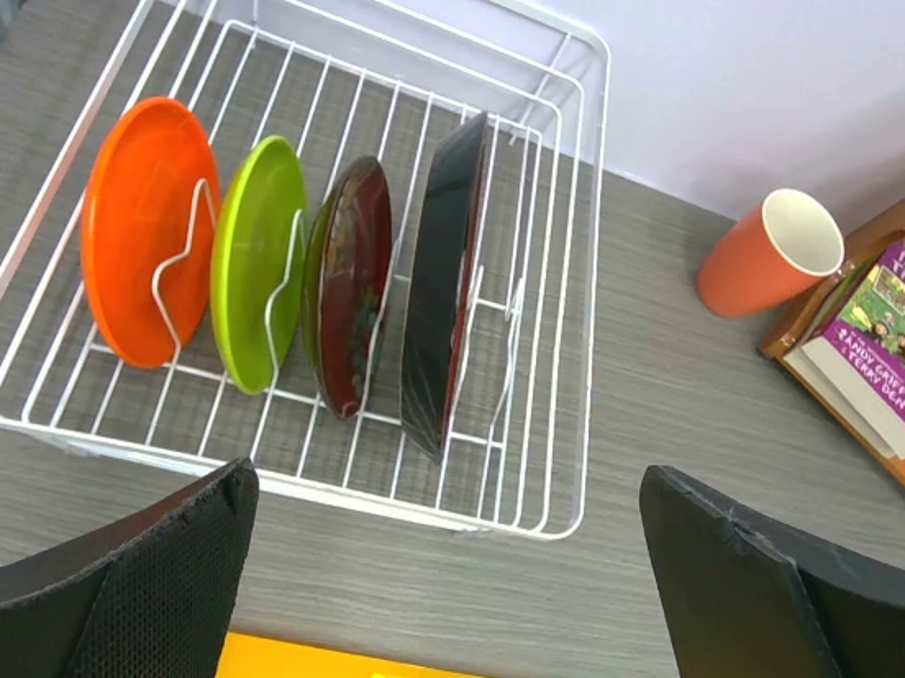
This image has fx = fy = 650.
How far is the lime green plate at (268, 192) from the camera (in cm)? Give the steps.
Real size ≈ 13.7 cm
Edges: (246, 392), (269, 137)
Apparent size = √((269 - 246)² + (392 - 137)²) = 256 px
Distance = focal length × real size / apparent size = 650 × 13.7 / 256 = 34.8 cm
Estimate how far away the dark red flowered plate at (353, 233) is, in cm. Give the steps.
Real size ≈ 14.1 cm
Edges: (330, 409), (361, 157)
Apparent size = √((361 - 330)² + (409 - 157)²) = 254 px
Distance = focal length × real size / apparent size = 650 × 14.1 / 254 = 36.1 cm
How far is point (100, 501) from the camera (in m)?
0.375
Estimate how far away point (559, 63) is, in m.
0.514
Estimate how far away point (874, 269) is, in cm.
57.4
